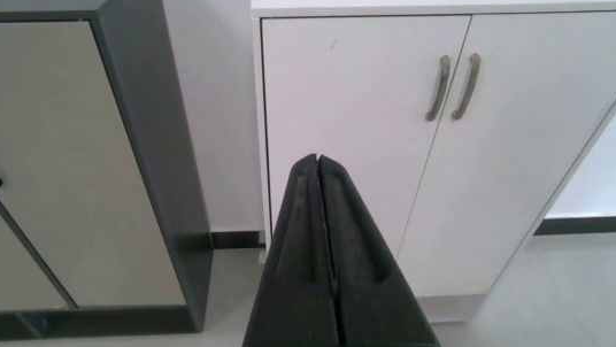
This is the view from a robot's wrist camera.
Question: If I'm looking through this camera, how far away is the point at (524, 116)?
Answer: ~543 millimeters

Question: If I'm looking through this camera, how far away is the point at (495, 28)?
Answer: ~457 millimeters

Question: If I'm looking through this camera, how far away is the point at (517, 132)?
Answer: ~561 millimeters

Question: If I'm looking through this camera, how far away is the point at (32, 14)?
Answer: ~395 millimeters

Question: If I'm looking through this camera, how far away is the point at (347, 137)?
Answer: ~539 millimeters

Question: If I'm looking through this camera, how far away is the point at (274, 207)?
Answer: ~606 millimeters

